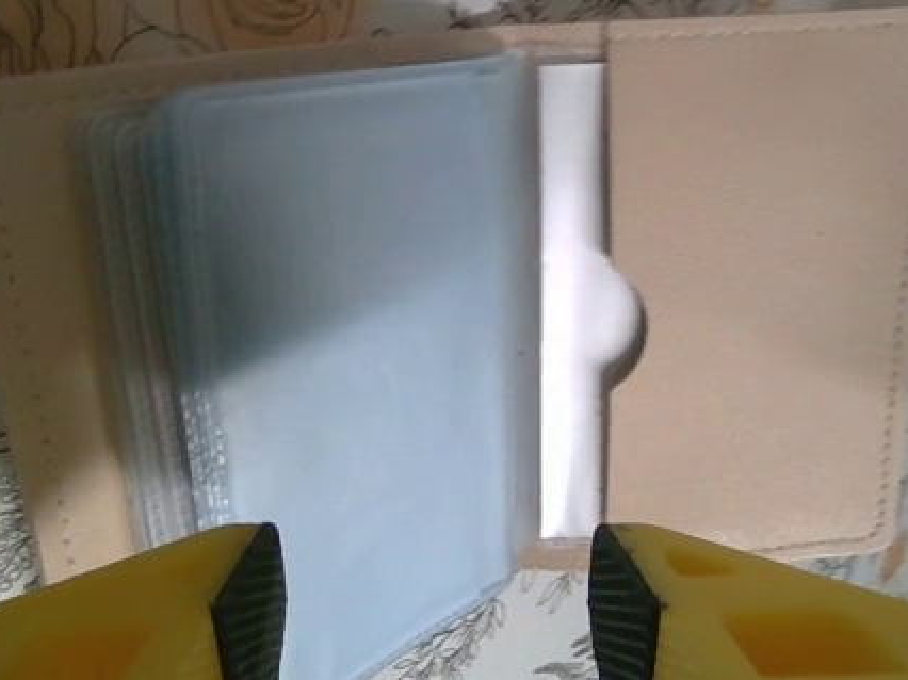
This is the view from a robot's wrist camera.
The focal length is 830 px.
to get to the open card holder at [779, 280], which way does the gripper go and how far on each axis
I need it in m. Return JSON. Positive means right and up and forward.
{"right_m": 0.060, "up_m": 0.005, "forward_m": 0.059}
